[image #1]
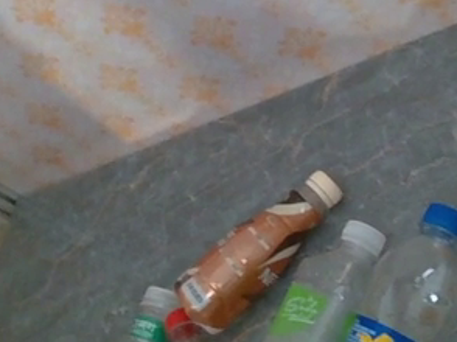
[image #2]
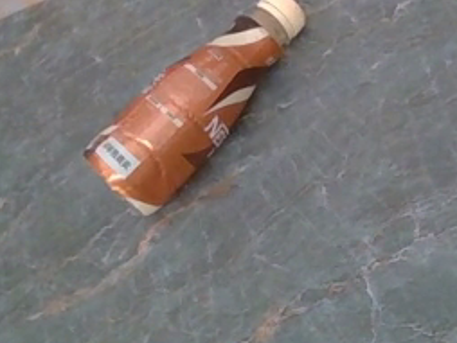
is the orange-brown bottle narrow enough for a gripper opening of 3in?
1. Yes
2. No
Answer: 1. Yes
